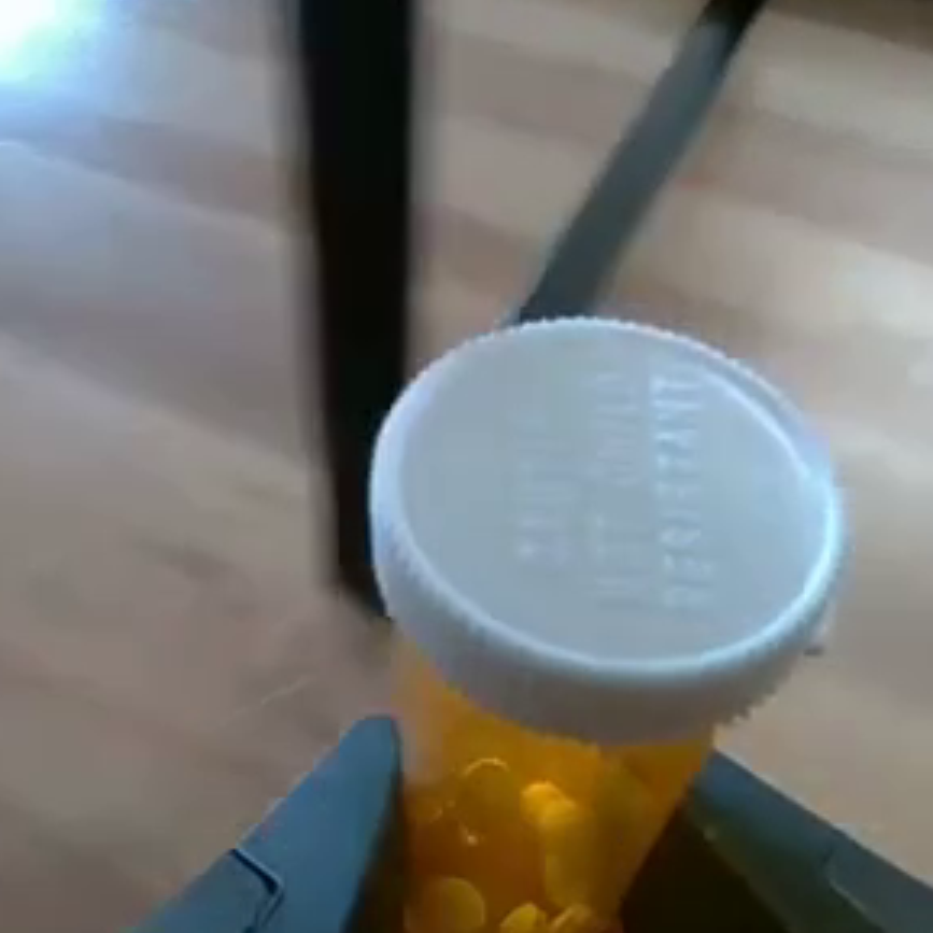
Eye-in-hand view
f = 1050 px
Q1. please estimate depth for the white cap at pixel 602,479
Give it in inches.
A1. Looks like 2.3 inches.

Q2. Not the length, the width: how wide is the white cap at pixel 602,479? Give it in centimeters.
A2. 2.6 centimeters, roughly.

